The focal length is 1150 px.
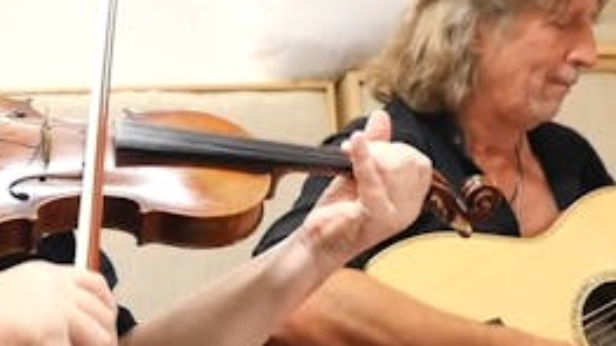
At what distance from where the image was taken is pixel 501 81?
6.00 feet

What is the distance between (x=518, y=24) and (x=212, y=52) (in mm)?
653

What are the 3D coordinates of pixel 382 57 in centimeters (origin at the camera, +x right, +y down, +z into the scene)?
(12, -19, 199)

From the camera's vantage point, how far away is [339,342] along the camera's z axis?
4.78 feet

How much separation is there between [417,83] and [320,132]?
0.35 metres

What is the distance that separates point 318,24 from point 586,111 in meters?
0.60

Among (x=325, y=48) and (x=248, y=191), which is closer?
(x=248, y=191)

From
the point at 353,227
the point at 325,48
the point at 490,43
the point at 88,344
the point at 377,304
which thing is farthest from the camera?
the point at 325,48

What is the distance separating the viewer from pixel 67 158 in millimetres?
1130

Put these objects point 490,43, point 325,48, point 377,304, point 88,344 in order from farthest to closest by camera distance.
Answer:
1. point 325,48
2. point 490,43
3. point 377,304
4. point 88,344

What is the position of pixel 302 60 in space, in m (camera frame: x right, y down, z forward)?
(-0.01, -0.21, 2.21)

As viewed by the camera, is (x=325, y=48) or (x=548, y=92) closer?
(x=548, y=92)

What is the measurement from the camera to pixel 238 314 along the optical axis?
1133 millimetres

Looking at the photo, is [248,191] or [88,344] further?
[248,191]

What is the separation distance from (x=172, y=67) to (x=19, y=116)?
1048 millimetres

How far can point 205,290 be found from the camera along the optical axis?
1153 mm

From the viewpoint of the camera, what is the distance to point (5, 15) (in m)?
2.12

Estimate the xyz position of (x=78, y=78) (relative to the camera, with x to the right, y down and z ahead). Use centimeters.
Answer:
(-43, -18, 215)

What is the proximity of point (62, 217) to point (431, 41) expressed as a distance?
0.92 meters

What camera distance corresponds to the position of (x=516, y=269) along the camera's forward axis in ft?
5.34

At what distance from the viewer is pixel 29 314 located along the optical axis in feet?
2.35

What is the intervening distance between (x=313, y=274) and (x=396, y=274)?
44cm

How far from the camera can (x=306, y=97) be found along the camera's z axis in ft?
7.12
